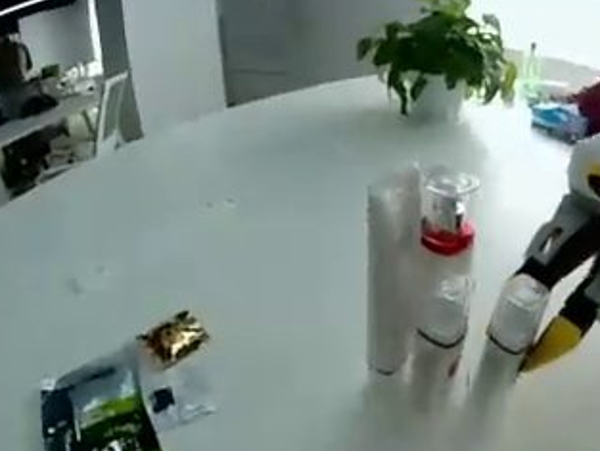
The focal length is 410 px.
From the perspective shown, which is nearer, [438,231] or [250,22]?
[438,231]

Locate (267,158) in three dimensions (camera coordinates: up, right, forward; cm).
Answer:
(13.3, -6.6, 79.7)

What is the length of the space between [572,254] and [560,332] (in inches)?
2.68

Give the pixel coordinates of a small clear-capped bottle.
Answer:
(439, 336)

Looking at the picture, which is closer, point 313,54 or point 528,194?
point 528,194

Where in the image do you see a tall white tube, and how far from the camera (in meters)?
[395,271], 0.237 meters

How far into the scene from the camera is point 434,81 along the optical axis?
2.914 ft

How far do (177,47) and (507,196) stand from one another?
270.5 cm

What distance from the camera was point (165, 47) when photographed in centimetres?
259.0

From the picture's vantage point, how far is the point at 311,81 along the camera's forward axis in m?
3.136

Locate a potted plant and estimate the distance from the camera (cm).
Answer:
[439, 45], 83.0 cm

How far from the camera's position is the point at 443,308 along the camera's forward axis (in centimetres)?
23.3

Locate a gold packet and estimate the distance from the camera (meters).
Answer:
(175, 338), 0.384 meters

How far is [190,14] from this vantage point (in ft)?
8.560

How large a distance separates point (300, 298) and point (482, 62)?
2.309 ft

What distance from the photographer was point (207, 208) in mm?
631

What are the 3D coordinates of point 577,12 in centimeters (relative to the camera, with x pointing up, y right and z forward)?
(125.9, 142.7, 161.7)

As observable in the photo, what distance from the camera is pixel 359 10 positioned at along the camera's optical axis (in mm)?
2576

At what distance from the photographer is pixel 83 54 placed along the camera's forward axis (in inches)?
192.45

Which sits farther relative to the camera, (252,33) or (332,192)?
(252,33)

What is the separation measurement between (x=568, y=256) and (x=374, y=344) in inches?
6.34
